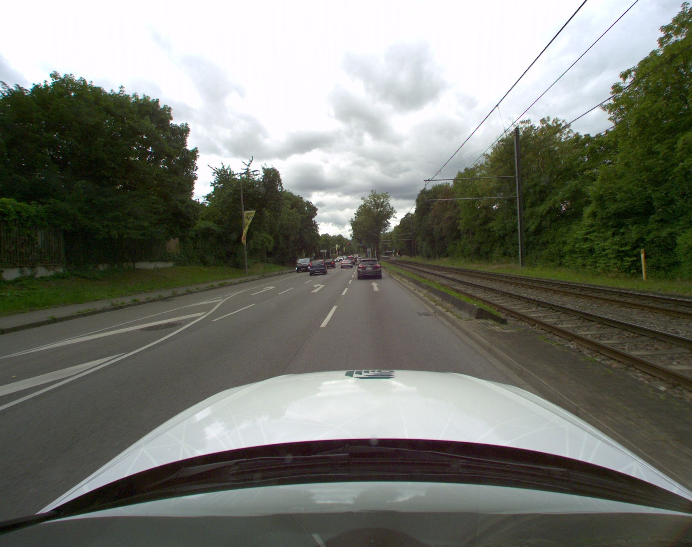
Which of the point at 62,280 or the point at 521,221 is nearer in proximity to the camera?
the point at 62,280

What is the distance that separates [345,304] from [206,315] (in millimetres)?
4140

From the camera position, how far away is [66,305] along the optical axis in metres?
13.2

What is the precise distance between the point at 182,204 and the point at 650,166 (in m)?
26.9

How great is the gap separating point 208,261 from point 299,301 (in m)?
23.1

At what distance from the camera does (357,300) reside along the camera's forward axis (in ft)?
36.1

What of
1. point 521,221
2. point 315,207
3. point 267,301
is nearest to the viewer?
point 267,301

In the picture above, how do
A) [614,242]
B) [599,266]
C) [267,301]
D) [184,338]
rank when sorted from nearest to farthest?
1. [184,338]
2. [267,301]
3. [614,242]
4. [599,266]

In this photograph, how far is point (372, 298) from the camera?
447 inches

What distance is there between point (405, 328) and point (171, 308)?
30.3 feet

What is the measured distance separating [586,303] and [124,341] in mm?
12044

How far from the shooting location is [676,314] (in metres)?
6.85

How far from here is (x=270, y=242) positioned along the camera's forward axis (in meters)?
45.9

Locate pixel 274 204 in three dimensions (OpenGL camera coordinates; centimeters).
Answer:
(-793, 767, -3401)

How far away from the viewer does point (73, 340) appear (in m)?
6.97

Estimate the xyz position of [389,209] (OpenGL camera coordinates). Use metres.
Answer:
(9.71, 13.90, -65.42)

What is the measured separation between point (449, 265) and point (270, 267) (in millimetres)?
26070

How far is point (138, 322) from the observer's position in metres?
8.79

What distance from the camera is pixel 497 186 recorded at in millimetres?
26482

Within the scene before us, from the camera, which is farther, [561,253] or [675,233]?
[561,253]

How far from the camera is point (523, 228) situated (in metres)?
22.8

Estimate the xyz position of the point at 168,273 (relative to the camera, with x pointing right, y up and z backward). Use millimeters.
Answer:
(-13278, 84, -23739)

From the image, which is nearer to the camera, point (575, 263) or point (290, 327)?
point (290, 327)
